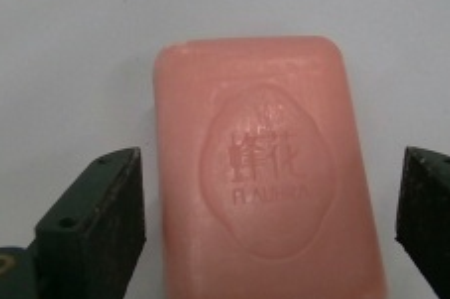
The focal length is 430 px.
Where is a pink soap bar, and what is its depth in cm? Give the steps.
Position in the image: (274, 270)
Endpoints: (160, 196), (363, 177)
Apparent span = sqrt((363 - 160)**2 + (196 - 177)**2) = 204 px
Physical span ~ 5.0 cm
Distance = focal length * physical span / apparent span = 430 * 5.0 / 204 = 10.5 cm
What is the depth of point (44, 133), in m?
0.132
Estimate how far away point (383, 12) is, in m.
0.154
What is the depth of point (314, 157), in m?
0.106
